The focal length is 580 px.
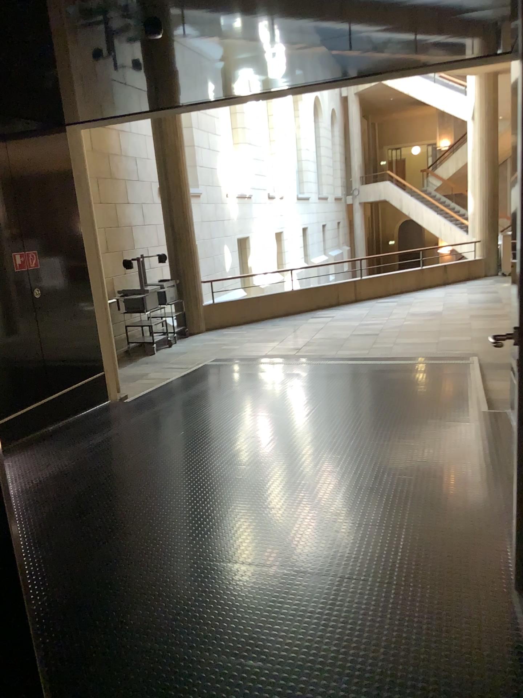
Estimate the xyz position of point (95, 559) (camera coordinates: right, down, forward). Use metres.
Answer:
(-0.81, 1.07, 2.85)

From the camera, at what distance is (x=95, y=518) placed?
10.9 ft

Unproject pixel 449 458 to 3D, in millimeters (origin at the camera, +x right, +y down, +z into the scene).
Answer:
(1243, 767, 3809)

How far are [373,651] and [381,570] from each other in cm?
57

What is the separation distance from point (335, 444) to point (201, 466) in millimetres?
991

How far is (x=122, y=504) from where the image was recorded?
351cm

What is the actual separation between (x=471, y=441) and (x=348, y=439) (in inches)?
34.0

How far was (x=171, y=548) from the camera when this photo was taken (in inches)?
116

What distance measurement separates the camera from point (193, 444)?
439 cm

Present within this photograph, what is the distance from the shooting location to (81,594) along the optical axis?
2.56m

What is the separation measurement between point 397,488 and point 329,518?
543 mm

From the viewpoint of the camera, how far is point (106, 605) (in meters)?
2.47

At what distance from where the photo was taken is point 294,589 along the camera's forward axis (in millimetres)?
2518

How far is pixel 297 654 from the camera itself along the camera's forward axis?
83.0 inches

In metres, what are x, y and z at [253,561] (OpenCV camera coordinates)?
(-0.03, 1.05, 2.77)

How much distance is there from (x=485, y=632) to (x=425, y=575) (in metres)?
0.42

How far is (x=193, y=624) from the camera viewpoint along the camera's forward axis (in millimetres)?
2316
